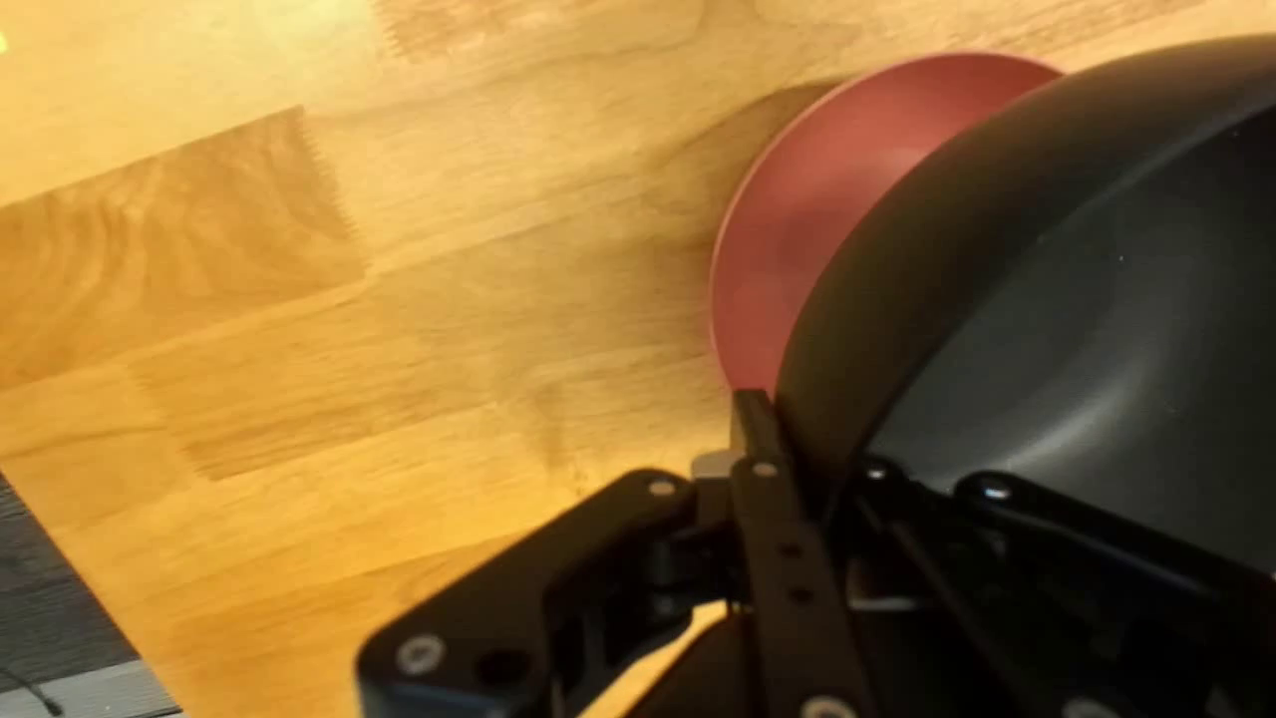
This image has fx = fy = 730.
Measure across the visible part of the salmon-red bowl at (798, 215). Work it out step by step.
Actual size ≈ 14.0 cm
Edge pixels: (711, 334), (966, 52)
Apparent size = √((966 - 711)² + (334 - 52)²) = 380 px
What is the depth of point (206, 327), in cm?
34.9
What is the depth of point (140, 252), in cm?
33.5
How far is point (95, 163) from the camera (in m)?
0.319
